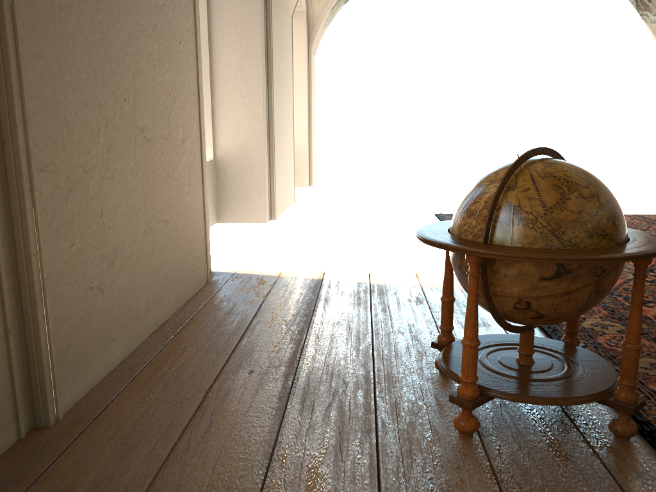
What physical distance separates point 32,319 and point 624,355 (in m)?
2.97

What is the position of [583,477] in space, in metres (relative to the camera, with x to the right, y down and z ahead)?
(1.14, 0.99, 2.54)

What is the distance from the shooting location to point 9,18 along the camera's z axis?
2.63 m

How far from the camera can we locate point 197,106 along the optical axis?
222 inches

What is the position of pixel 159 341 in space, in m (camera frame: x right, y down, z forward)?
(-1.26, 0.63, 4.27)

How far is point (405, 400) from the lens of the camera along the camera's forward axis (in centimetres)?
331

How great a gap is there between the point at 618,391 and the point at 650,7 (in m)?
18.8

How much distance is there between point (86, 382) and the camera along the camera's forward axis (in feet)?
11.2

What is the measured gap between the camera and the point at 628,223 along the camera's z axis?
32.5 ft

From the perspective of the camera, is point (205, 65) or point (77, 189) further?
point (205, 65)

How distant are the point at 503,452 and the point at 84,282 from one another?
8.22ft

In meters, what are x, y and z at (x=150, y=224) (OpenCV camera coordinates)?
(-1.38, -0.26, 4.42)

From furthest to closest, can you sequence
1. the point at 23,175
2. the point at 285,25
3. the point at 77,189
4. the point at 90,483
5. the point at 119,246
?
the point at 285,25 → the point at 119,246 → the point at 77,189 → the point at 23,175 → the point at 90,483

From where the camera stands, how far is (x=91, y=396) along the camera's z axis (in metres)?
3.36

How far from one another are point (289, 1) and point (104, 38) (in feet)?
31.0

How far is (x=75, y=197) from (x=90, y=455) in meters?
1.43

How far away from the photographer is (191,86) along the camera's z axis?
5.44 meters

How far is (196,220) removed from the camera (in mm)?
5645

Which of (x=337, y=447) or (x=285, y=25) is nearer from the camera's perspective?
(x=337, y=447)

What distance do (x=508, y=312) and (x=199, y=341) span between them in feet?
7.71

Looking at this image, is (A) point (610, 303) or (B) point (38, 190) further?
(A) point (610, 303)

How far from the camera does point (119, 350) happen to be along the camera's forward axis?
3.86m

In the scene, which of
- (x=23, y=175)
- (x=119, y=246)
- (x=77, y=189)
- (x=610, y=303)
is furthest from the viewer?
(x=610, y=303)
